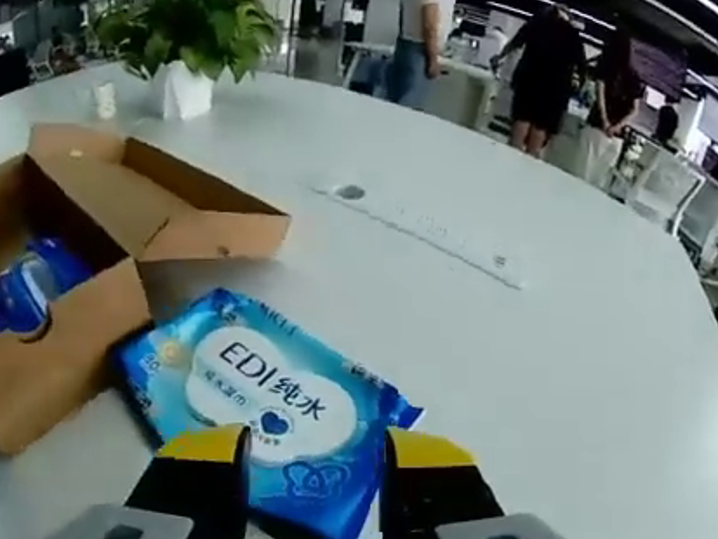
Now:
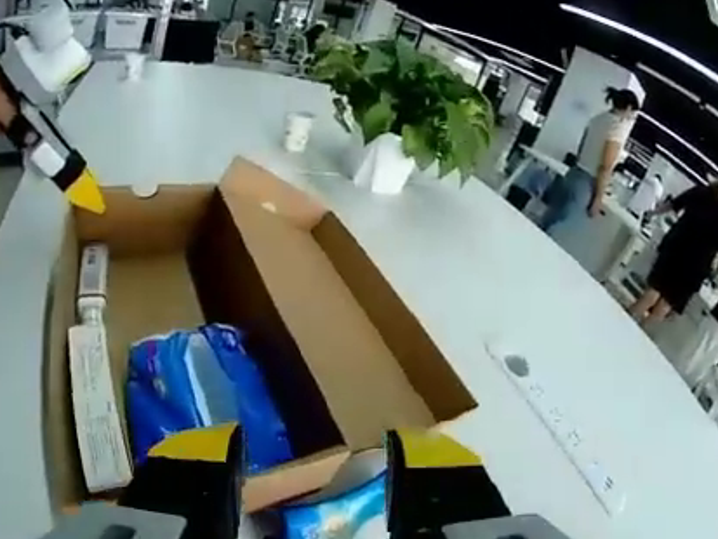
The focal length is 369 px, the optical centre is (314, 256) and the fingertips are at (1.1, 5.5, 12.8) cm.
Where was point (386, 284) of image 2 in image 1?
[187, 165]
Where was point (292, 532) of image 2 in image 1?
[130, 366]
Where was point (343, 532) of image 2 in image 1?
[182, 356]
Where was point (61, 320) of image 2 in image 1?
out of view
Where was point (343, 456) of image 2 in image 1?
[130, 263]
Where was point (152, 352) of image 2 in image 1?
[1, 283]
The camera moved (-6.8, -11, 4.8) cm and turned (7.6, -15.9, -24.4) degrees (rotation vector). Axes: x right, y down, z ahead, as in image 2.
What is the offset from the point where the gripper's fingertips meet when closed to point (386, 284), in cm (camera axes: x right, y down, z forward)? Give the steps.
Match in image 1: (187, 165)
Lens distortion: too large to triangulate
Depth ≈ 37.9 cm
Right of the camera ≈ 7.6 cm
Down from the camera ≈ 2.9 cm
Offset = (right, down, depth) − fingertips = (7.6, 2.9, 37.9) − (1.1, 5.5, 12.8) = (6.5, -2.6, 25.1) cm
Between the fingers? no
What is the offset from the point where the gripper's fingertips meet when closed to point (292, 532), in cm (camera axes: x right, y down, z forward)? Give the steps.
Match in image 1: (130, 366)
Lens distortion: too large to triangulate
Depth ≈ 17.3 cm
Right of the camera ≈ -1.3 cm
Down from the camera ≈ 16.4 cm
Offset = (right, down, depth) − fingertips = (-1.3, 16.4, 17.3) − (1.1, 5.5, 12.8) = (-2.4, 10.9, 4.5) cm
Between the fingers? no
